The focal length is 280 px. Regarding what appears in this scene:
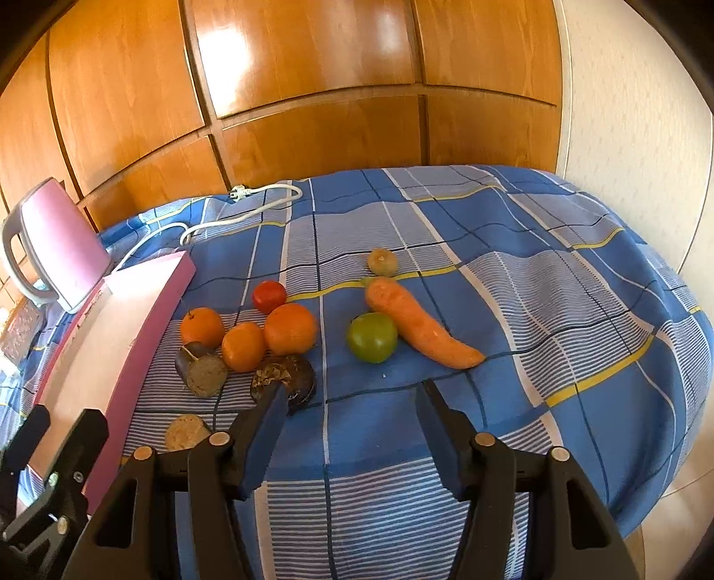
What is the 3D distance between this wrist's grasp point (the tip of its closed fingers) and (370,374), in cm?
5.0

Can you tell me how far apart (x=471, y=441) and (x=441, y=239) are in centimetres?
25.2

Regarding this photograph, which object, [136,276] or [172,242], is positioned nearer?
[136,276]

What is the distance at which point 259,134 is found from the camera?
40.3 centimetres

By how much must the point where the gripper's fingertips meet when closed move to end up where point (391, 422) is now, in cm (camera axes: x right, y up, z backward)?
(2.2, -2.9, -2.1)

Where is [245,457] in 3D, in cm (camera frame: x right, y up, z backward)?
(-3.1, -4.3, -6.7)

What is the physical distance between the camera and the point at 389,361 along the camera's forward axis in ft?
0.600

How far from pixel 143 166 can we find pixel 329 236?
45.4cm

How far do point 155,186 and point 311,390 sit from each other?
0.551 metres

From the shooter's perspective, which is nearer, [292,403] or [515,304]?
[292,403]

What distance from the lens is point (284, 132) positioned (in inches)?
16.14

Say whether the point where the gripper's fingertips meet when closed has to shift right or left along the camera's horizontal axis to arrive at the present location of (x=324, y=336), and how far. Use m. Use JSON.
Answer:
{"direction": "left", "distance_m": 0.022}

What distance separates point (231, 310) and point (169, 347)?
0.074 metres

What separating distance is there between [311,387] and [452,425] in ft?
0.330

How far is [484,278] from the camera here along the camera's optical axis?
0.722 ft

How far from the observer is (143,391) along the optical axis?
7.23 inches

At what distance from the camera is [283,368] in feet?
0.547

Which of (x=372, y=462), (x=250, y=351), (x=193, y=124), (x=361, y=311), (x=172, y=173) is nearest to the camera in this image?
(x=372, y=462)

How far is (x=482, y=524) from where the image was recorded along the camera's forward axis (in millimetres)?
42

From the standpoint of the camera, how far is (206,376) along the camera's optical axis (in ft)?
0.562

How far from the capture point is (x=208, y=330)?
0.201m

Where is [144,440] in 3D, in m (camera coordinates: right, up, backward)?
(-0.160, -0.100, -0.150)

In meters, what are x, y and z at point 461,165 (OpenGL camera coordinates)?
(0.218, 0.287, -0.455)

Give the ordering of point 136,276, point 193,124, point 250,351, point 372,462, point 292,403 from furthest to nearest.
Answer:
point 193,124 → point 136,276 → point 250,351 → point 292,403 → point 372,462

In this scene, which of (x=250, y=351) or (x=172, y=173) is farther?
(x=172, y=173)

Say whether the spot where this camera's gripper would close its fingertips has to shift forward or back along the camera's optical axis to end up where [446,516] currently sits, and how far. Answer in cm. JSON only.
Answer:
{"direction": "back", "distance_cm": 2.4}
